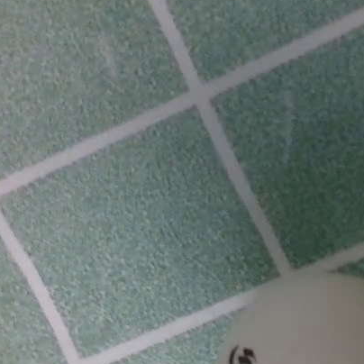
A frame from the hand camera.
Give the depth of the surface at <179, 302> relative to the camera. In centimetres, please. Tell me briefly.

Along the camera's viewing axis, the surface at <179, 302> is 16.0 centimeters out.

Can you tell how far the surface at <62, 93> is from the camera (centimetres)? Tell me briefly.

The surface at <62, 93> sits 16.0 centimeters from the camera.

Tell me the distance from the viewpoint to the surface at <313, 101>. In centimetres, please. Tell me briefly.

From the lens, the surface at <313, 101> is about 14.7 centimeters away.

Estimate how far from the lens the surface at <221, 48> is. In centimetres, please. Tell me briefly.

The range from the camera to the surface at <221, 48> is 15.1 centimeters.

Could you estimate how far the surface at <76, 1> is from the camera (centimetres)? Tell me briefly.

In this image, the depth of the surface at <76, 1> is roughly 15.7 centimeters.

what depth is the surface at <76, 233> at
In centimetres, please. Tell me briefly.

The distance between the lens and the surface at <76, 233> is 16.4 centimeters.

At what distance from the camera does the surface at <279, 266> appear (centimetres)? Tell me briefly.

The surface at <279, 266> has a depth from the camera of 15.4 centimeters.

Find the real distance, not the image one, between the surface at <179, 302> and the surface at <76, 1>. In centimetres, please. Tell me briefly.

The straight-line distance between the surface at <179, 302> and the surface at <76, 1> is 6.0 centimeters.

